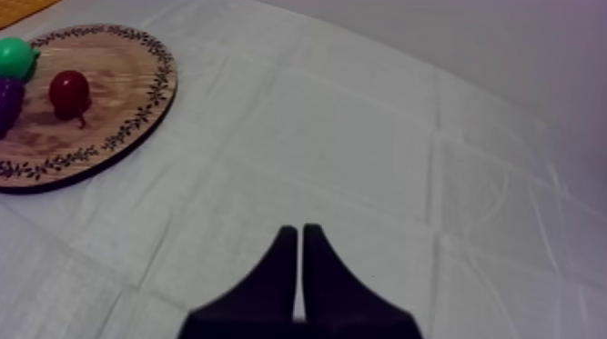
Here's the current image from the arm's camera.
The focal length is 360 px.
- worktop visible?
- Yes
- What's the range from the camera to the spot at (332, 231)?
- 0.31 m
